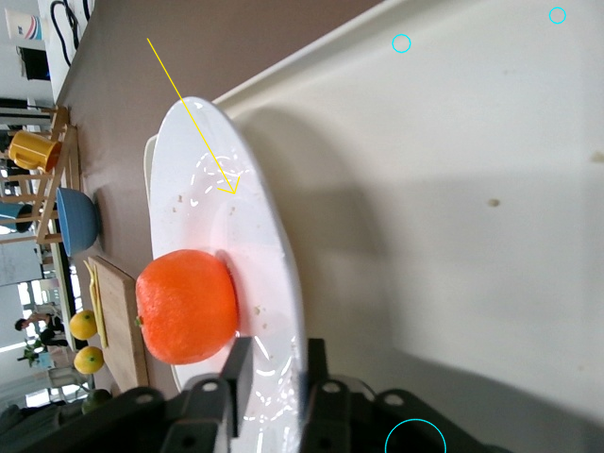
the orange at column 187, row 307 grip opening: 6 cm
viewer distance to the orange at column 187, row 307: 21 cm
